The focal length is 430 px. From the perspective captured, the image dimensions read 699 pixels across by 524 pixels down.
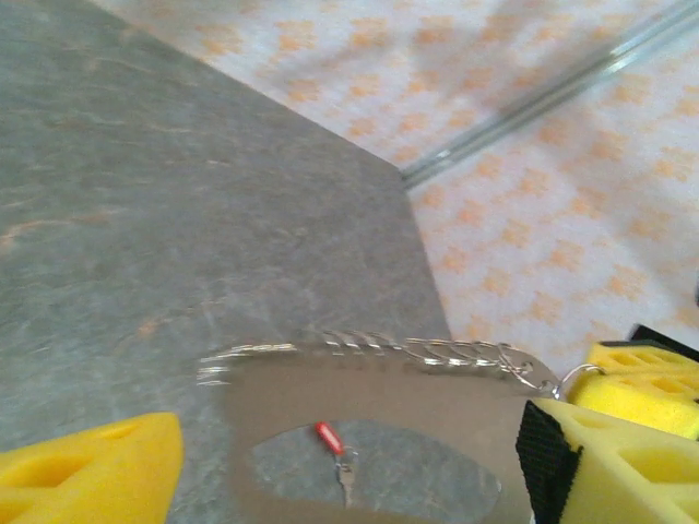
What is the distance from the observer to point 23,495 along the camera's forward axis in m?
0.061

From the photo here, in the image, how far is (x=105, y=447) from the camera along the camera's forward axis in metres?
0.072

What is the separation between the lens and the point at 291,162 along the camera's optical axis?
1.958ft

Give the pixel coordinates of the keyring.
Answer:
(330, 439)

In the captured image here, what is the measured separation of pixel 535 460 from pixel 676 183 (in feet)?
2.398

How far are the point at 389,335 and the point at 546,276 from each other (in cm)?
31.2

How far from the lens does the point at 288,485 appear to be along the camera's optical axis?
0.388 m

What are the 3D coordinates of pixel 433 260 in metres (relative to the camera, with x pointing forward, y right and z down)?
(0.867, 0.179, -0.006)

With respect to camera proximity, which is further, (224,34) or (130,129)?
(224,34)

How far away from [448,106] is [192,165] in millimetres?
477

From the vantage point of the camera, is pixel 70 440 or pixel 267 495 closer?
pixel 70 440

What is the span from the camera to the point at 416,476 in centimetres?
52.7

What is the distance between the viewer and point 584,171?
715 mm

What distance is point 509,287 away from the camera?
2.509 feet

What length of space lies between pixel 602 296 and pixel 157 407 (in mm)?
652

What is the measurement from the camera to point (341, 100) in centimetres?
66.7

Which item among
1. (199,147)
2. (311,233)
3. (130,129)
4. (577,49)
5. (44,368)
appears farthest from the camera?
(577,49)

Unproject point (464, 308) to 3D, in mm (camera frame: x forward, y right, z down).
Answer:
(810, 227, 85)
